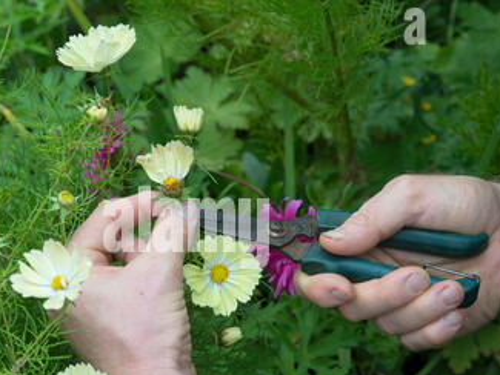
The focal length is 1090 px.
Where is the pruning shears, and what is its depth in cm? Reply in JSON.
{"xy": [348, 265], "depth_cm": 68.2}
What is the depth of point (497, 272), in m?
0.77
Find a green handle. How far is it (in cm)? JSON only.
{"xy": [371, 271], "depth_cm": 68.2}
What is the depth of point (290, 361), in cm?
77.8
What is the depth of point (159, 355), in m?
0.60
